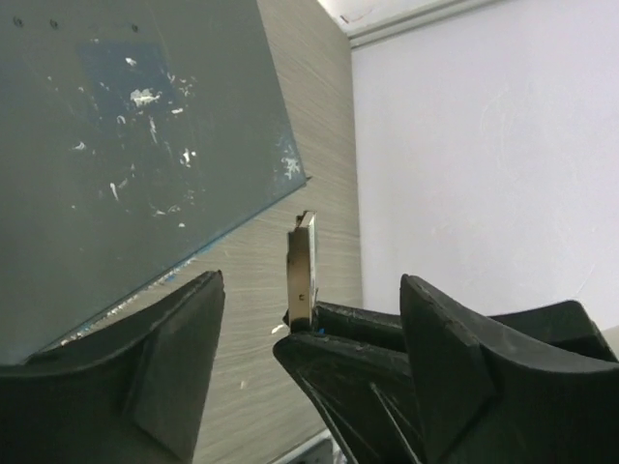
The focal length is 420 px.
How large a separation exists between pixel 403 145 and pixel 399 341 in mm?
693

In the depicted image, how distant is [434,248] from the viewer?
2.456 ft

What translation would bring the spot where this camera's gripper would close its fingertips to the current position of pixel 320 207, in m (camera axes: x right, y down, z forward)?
(0.018, -0.058, 0.516)

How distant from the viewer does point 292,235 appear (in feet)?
0.447

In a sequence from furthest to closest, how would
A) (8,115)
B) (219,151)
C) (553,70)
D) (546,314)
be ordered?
(553,70)
(219,151)
(8,115)
(546,314)

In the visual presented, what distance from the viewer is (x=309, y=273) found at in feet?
0.466

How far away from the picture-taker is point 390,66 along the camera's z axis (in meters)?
0.843

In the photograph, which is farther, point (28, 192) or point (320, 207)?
point (320, 207)

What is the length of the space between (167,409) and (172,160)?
0.287 m

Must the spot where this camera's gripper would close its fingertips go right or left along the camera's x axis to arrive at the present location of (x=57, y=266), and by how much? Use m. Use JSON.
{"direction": "left", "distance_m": 0.156}

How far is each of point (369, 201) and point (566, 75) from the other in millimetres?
392

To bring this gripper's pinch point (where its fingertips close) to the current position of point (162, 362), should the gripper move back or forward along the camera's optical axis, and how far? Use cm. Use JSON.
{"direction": "back", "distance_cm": 5.8}

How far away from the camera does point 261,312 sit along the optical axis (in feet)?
1.640

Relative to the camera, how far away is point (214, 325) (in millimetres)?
138

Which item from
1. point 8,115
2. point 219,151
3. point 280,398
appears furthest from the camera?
point 280,398

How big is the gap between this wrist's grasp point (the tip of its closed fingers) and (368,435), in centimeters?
6.3

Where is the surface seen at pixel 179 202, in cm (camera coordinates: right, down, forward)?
(-10.9, -2.5, 35.2)

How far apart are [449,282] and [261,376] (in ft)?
1.298

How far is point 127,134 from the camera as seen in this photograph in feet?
1.034

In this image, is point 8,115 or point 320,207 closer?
point 8,115

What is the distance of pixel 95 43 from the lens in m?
0.299

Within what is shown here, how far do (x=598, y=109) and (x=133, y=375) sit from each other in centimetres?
78.6

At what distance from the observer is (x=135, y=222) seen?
0.313 m

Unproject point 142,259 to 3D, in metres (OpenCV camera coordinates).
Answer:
(-0.125, 0.021, 0.314)

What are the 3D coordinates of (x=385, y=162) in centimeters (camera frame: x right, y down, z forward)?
(14.9, -13.5, 81.6)

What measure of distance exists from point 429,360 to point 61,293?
23.7 cm

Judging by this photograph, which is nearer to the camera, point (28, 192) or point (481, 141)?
point (28, 192)
